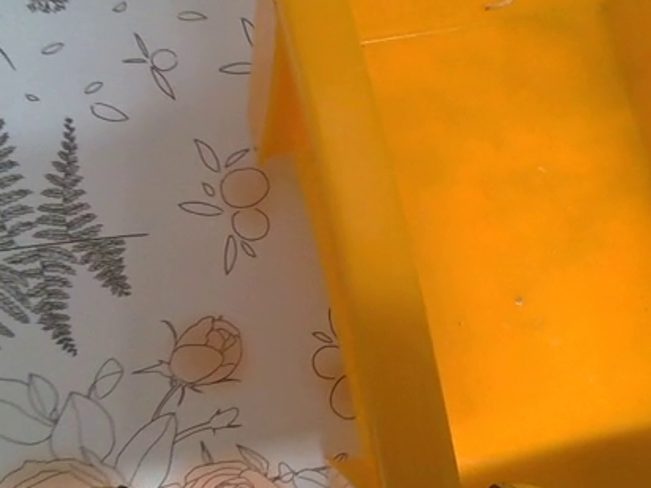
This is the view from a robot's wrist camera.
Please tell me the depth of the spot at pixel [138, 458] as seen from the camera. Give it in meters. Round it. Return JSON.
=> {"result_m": 0.15}
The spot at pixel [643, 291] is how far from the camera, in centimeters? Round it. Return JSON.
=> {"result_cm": 17}
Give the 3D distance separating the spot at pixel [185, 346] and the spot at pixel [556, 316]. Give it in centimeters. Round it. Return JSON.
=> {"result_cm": 10}
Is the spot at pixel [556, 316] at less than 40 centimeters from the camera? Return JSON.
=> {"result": true}
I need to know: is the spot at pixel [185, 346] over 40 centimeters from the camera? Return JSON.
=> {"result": false}
